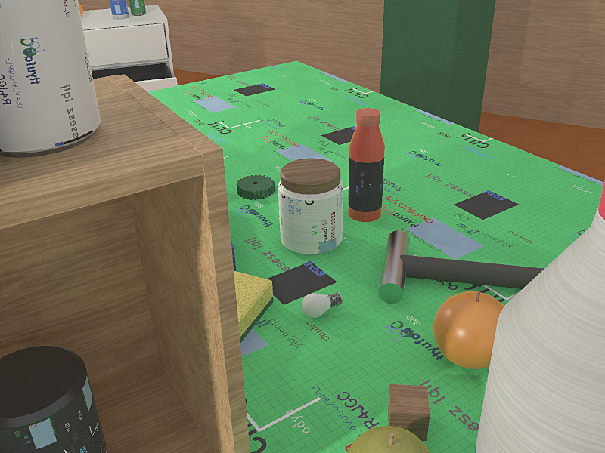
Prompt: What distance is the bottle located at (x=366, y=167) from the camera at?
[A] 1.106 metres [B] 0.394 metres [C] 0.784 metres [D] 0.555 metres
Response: [C]

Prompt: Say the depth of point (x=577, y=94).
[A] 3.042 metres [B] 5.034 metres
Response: [A]

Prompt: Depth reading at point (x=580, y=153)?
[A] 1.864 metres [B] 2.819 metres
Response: [B]

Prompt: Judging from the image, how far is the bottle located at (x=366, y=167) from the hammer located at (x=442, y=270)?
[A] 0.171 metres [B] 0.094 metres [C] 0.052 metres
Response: [A]

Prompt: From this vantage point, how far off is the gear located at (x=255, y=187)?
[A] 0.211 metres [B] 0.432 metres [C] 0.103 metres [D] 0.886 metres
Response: [D]

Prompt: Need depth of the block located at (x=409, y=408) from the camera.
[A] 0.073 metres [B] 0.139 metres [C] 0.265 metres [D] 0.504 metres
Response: [D]

